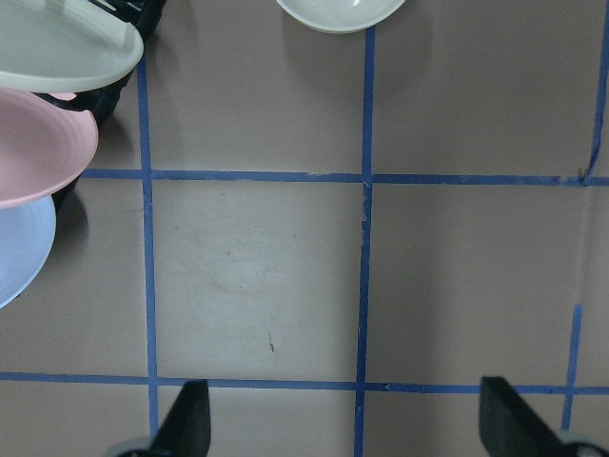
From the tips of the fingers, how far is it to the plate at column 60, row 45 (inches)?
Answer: about 15.9 inches
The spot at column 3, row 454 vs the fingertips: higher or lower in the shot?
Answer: lower
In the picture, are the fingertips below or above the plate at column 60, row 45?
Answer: below
